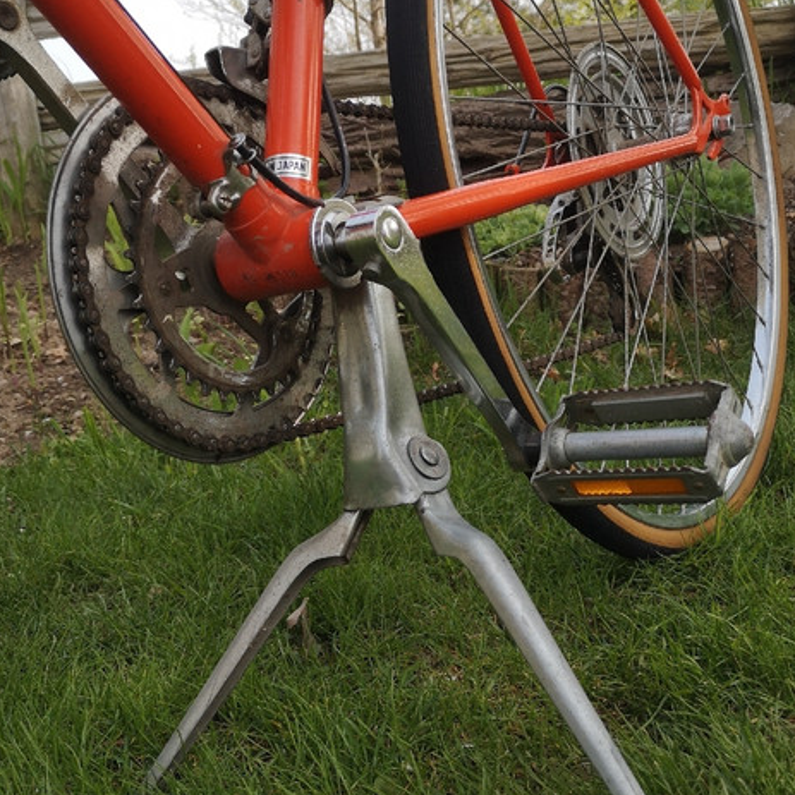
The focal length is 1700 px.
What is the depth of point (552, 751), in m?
0.913
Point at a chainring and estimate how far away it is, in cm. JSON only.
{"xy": [172, 303], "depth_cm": 90.9}
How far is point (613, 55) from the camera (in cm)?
122.1
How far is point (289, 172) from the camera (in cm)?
90.6
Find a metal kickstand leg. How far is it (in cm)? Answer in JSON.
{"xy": [421, 486], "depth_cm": 87.6}
